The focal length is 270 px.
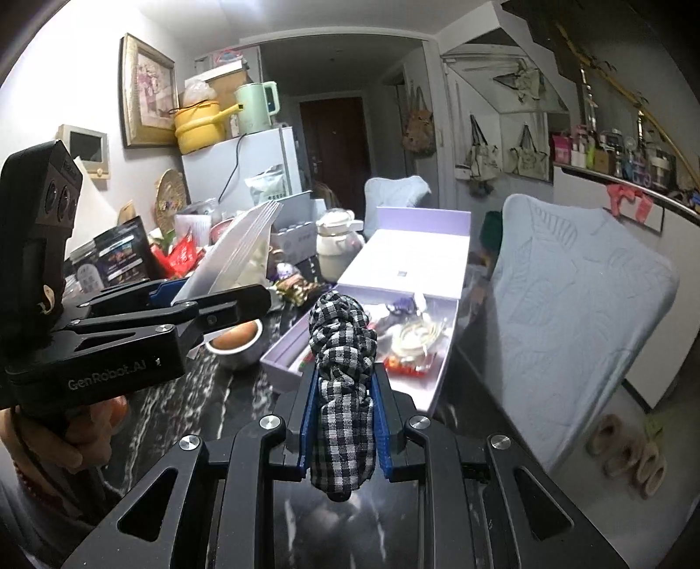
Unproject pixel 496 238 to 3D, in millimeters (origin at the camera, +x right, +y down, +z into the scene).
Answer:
(1171, -468, 1815)

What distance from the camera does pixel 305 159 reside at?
11.374ft

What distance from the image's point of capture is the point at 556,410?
13.94 inches

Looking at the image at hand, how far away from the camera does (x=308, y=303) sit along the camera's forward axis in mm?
566

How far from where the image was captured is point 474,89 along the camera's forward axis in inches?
56.89

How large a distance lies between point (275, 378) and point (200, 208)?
57.5 centimetres

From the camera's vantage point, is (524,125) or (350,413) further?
(524,125)

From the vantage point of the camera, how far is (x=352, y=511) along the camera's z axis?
0.667 ft

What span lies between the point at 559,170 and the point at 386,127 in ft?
8.145

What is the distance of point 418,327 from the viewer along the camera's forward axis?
0.355 meters

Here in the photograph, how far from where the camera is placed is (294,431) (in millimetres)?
72

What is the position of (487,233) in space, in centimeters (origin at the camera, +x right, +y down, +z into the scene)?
(113.0, -51.6, 188.9)

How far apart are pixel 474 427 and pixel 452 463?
0.872ft

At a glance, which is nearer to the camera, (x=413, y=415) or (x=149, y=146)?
(x=413, y=415)

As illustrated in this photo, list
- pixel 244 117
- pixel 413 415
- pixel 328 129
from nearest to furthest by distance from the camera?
1. pixel 413 415
2. pixel 244 117
3. pixel 328 129

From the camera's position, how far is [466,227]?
534 millimetres

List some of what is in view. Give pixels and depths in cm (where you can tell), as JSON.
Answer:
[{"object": "pale blue chair", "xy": [573, 298], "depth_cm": 36.8}, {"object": "open lilac box", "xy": [433, 377]}, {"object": "black-and-white checked scrunchie", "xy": [344, 350], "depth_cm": 10.8}]

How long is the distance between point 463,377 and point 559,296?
0.923 feet
